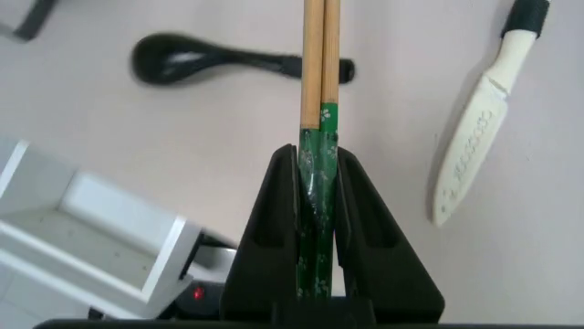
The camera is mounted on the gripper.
Q: Please tell me the depth of the surface at (432,164) as seen from the camera. Give it in centimeters.
A: The range from the camera to the surface at (432,164) is 23.8 centimetres.
Q: Where along the depth axis is the surface at (474,214), counting from the camera? Give it in centimeters.
A: As far as I can tell, the surface at (474,214) is 23.4 centimetres from the camera.
Q: Distance of the black spoon located at (210,60) relative to the surface at (435,262)? Give it in centimeters.
A: The real-world distance between the surface at (435,262) and the black spoon located at (210,60) is approximately 23.1 centimetres.
Q: Less than 50 centimetres between the lens and the black spoon located at (210,60)? Answer yes or no.
A: yes
Q: Report the depth value at the surface at (435,262). Give it in centimeters.
A: In camera coordinates, the surface at (435,262) has a depth of 22.8 centimetres.
